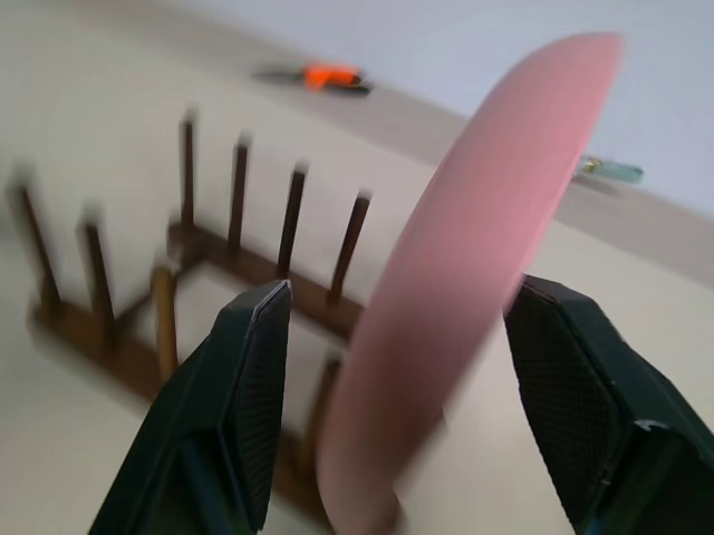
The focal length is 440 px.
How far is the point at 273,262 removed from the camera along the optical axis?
29.2 centimetres

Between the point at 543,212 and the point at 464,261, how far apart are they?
0.016 m

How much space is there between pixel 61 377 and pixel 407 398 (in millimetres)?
211

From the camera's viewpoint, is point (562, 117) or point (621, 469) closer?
point (621, 469)

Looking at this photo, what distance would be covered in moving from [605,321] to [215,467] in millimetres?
65

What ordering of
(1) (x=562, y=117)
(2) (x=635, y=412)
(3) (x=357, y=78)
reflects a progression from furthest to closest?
(3) (x=357, y=78) → (1) (x=562, y=117) → (2) (x=635, y=412)

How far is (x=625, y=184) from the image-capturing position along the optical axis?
0.559m

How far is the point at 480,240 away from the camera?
0.077 m

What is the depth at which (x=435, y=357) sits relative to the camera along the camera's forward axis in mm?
75

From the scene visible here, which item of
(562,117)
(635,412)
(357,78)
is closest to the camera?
(635,412)

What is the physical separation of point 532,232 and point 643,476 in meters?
0.039

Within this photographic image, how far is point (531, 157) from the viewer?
8.2 centimetres

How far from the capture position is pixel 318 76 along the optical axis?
1.936 ft

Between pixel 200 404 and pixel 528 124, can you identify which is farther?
pixel 528 124

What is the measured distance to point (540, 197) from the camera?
0.077 meters

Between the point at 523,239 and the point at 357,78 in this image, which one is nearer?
the point at 523,239

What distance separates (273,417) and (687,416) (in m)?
0.064

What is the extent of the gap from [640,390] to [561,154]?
0.141 ft

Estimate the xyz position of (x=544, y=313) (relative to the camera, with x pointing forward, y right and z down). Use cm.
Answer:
(8.0, 3.5, 0.9)

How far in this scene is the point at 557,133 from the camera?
8.4 centimetres

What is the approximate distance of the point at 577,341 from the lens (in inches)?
2.76

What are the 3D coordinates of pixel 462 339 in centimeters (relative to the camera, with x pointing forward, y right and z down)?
(7.4, 1.9, 1.2)

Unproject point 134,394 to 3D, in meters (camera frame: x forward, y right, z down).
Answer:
(0.202, -0.100, 0.059)
